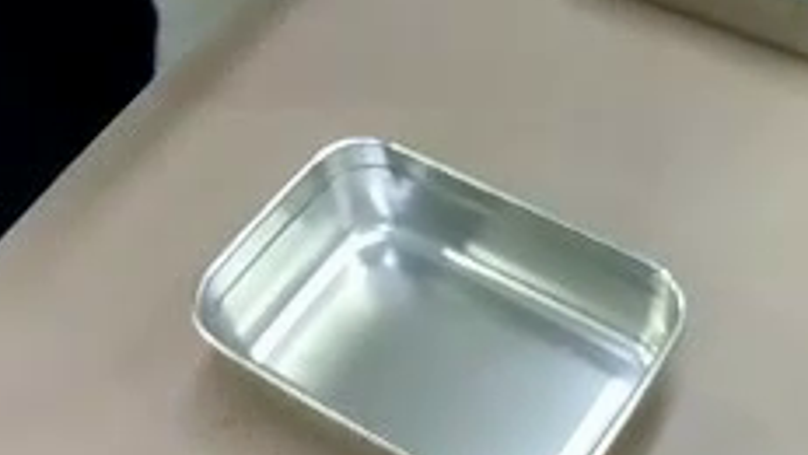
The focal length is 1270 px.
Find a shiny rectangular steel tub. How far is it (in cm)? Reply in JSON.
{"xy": [445, 323], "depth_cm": 56.4}
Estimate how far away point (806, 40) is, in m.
0.660
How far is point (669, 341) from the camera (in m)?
0.510
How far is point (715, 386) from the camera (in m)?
0.542
